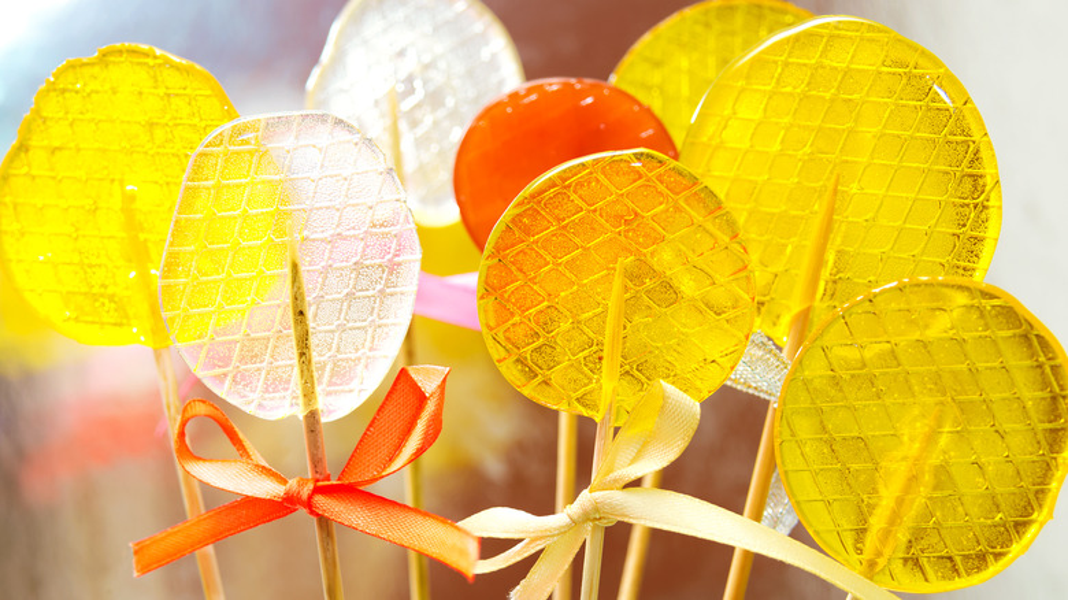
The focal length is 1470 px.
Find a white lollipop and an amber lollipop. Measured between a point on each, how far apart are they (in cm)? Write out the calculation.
White lollipop: at (253, 263), depth ≈ 27.7 cm
Amber lollipop: at (855, 156), depth ≈ 28.7 cm
Difference in the image plane ≈ 11.8 cm
Depth difference = 28.7 − 27.7 = 1.0 cm
Distance = √(difference in the image plane² + depth difference²) = √(11.8² + 1.0²) = 11.8 cm
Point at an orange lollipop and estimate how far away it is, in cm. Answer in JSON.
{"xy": [544, 141], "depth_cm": 30.2}
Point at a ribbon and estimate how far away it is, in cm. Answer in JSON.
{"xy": [322, 497], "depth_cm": 27.1}
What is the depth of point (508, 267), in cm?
27.1
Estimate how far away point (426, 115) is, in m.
0.35
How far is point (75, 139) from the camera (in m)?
0.30
